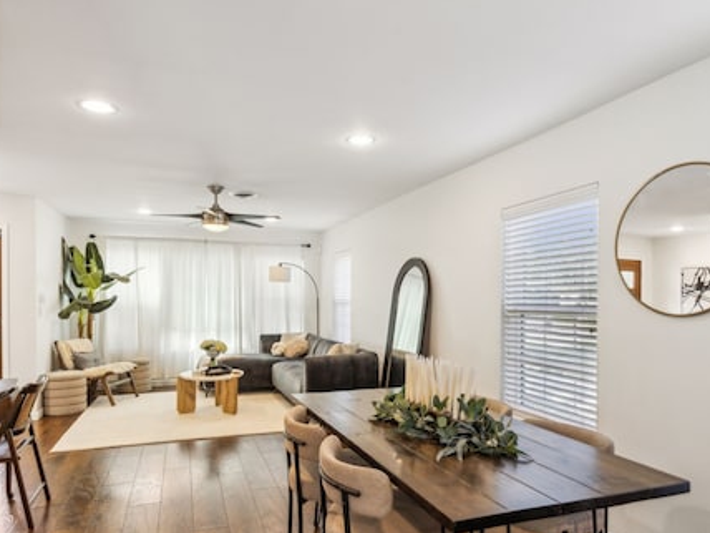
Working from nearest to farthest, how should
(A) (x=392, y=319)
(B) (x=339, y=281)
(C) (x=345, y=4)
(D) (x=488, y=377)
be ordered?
(C) (x=345, y=4) → (D) (x=488, y=377) → (A) (x=392, y=319) → (B) (x=339, y=281)

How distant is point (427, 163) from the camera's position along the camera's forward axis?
403cm

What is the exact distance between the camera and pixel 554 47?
219 cm

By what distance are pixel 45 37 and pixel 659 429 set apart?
3.42 m

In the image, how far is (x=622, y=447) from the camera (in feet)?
8.48

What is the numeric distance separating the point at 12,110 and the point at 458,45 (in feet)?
8.62

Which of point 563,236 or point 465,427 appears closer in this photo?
point 465,427

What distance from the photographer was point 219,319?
7.67m

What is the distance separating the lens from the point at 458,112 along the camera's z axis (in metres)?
2.92

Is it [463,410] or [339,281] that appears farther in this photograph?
[339,281]

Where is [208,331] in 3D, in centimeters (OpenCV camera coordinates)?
(-237, 106, 759)

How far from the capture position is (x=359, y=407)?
267 centimetres

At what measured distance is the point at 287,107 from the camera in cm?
288

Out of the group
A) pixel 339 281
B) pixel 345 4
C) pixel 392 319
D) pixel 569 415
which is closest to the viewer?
pixel 345 4

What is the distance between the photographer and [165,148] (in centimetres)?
366

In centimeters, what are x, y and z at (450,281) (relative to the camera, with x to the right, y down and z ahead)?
(85, 15, 427)

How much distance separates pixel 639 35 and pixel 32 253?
19.1 ft

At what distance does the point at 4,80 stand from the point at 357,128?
1.97m

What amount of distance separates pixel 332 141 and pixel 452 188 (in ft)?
4.33

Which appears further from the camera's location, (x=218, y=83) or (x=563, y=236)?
(x=563, y=236)

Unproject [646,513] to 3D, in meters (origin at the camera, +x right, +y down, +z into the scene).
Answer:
(1.50, 1.28, 2.41)

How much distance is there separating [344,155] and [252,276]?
4500mm

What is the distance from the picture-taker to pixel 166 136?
11.1 ft
